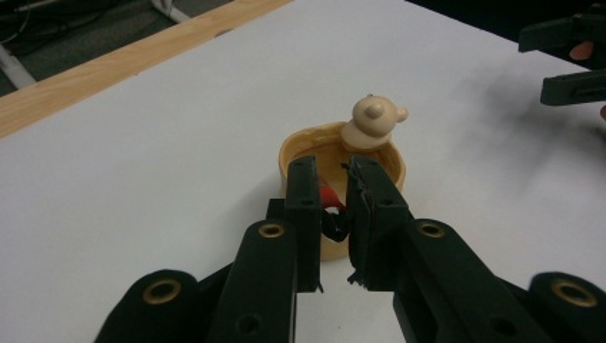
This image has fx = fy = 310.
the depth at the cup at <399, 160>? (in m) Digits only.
0.191
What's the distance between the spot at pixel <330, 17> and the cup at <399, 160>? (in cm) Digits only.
34.4
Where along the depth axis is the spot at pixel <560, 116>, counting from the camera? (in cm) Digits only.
34.6
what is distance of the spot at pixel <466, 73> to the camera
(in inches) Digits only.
15.2
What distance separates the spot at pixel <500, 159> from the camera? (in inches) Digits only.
11.9
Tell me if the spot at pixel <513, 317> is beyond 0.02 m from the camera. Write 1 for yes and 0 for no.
1
